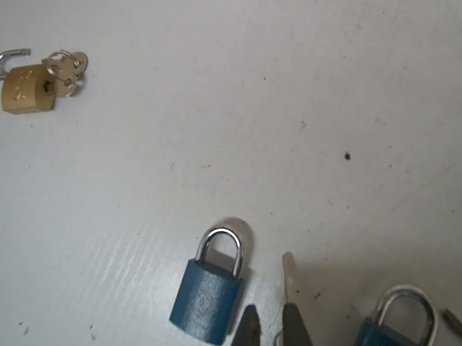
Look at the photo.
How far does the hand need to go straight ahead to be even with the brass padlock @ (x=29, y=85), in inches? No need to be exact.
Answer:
Approximately 4 inches.
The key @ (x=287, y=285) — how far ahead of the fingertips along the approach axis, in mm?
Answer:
19 millimetres forward.
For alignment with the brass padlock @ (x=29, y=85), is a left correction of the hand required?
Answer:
yep
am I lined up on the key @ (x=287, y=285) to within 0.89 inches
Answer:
yep
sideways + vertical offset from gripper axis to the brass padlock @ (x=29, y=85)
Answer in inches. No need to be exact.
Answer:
5 inches left, then 2 inches up.
